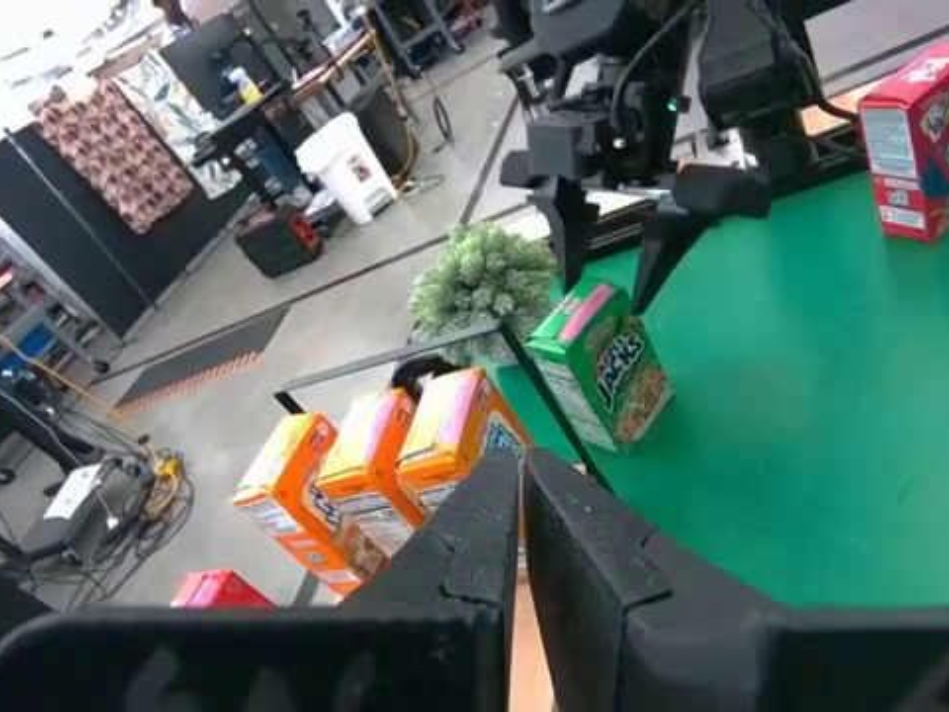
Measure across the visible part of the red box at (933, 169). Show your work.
Actual size: about 13.0 cm
Opposite edges: (921, 54), (940, 235)
Size in the image = sqrt((940 - 921)^2 + (235 - 54)^2) = 182 px
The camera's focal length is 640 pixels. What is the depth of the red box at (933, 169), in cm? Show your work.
Depth = focal length * actual size / size in the image = 640 * 13.0 / 182 = 45.7 cm
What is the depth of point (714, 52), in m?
0.570
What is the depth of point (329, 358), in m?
3.007
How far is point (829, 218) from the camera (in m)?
0.567
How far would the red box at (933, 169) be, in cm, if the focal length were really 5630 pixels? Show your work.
Depth = focal length * actual size / size in the image = 5630 * 13.0 / 182 = 402.1 cm
